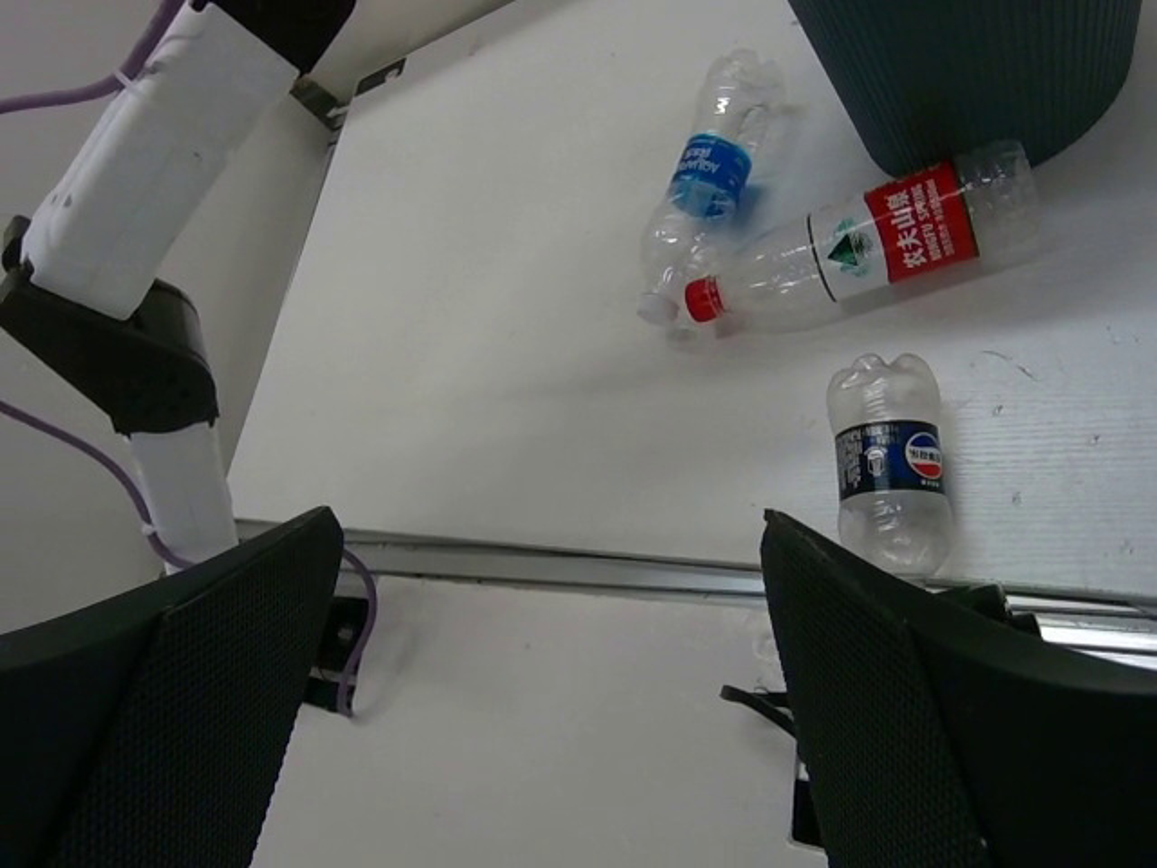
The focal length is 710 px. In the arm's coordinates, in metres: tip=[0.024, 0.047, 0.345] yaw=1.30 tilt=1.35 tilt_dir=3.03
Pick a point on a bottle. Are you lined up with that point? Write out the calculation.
Bottle: at (881, 405)
Spot straight below the gripper: (903, 670)
Gap right in the image ≈ 0.022 m (measured parallel to the ground, though from here the point appears left of the landing spot)
Gap up in the image ≈ 0.138 m
Image right, in the arm's axes = (cos(yaw), sin(yaw)) = (cos(1.30), sin(1.30)) = (0.267, 0.964)
Image up, in the arm's axes = (-sin(yaw), cos(yaw)) = (-0.964, 0.267)
Move = gap right × image right + gap up × image up = 0.022 × (0.267, 0.964) + 0.138 × (-0.964, 0.267) = (-0.127, 0.058) m
Goal = tip + move = (0.024, 0.047) + (-0.127, 0.058) = (-0.103, 0.105) m
Distance to move = √((-0.127)² + 0.058²) = 0.140 m
Lined up (within 0.02 m)? 0.140 ≥ 0.02, so no
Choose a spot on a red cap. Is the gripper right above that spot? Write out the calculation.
Red cap: at (705, 302)
Spot straight below the gripper: (903, 670)
Gap right in the image ≈ -0.087 m
Gap up in the image ≈ 0.262 m
Image right, in the arm's axes = (cos(yaw), sin(yaw)) = (cos(1.30), sin(1.30)) = (0.267, 0.964)
Image up, in the arm's axes = (-sin(yaw), cos(yaw)) = (-0.964, 0.267)
Move = gap right × image right + gap up × image up = -0.087 × (0.267, 0.964) + 0.262 × (-0.964, 0.267) = (-0.276, -0.014) m
Goal = tip + move = (0.024, 0.047) + (-0.276, -0.014) = (-0.252, 0.033) m
Distance to move = √((-0.276)² + (-0.014)²) = 0.276 m
Lined up (within 0.02 m)? 0.276 ≥ 0.02, so no
